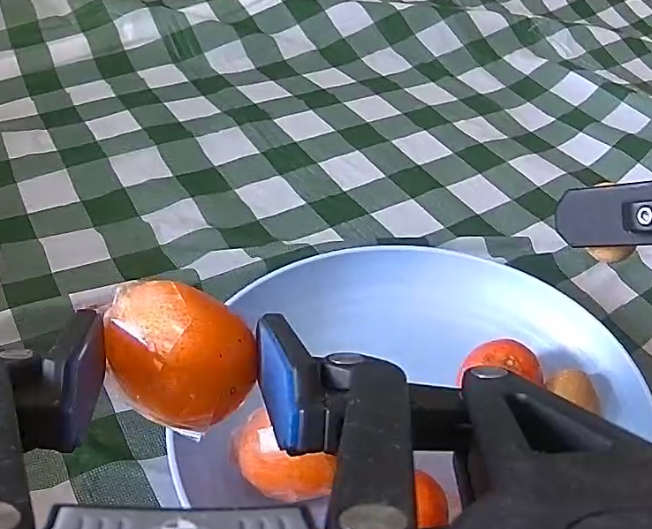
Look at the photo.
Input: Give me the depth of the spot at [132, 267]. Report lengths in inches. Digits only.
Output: 13.1
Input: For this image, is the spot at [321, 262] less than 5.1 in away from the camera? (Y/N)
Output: N.
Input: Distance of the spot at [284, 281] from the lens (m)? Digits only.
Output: 0.295
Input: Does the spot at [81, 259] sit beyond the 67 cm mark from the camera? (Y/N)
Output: N.
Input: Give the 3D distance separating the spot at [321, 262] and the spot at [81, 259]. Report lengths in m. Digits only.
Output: 0.128
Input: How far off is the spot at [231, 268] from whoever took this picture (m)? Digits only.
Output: 0.323
